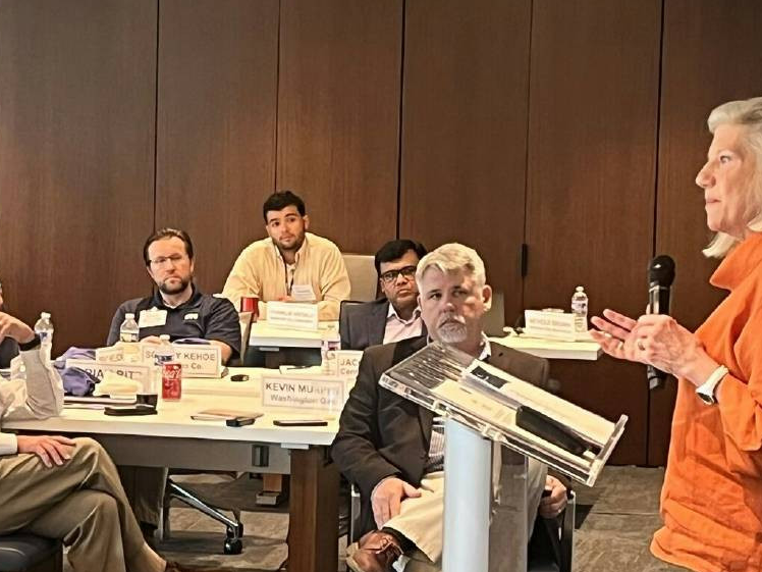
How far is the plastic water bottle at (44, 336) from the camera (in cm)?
610.5
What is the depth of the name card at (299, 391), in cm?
588.7
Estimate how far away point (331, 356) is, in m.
6.465
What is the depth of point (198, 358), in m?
6.828
